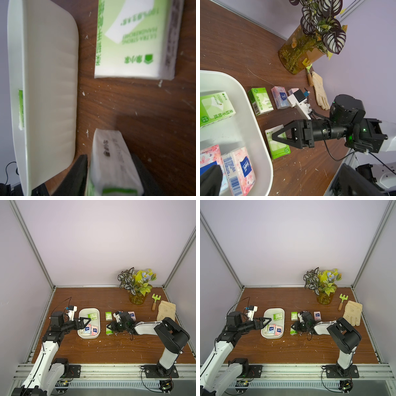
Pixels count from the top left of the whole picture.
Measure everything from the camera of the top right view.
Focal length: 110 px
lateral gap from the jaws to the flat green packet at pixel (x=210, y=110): 142 mm left
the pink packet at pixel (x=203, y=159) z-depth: 190 mm
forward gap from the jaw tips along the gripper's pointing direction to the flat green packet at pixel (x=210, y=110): 132 mm
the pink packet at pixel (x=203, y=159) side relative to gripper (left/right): left
